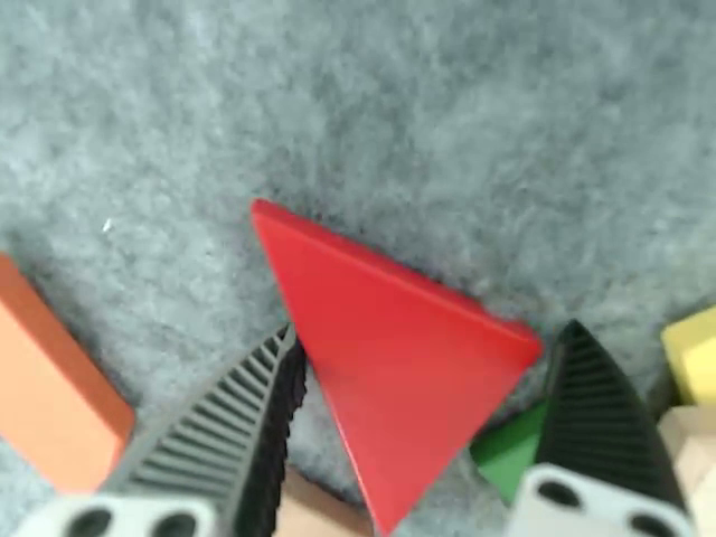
A string stretched from the large red triangle at [391, 348] to the green square at [510, 452] would measure 39 mm.
Looking through the camera, the large red triangle at [391, 348] is about 109 mm away.
The distance between the lens and the green square at [510, 452] is 117 mm.
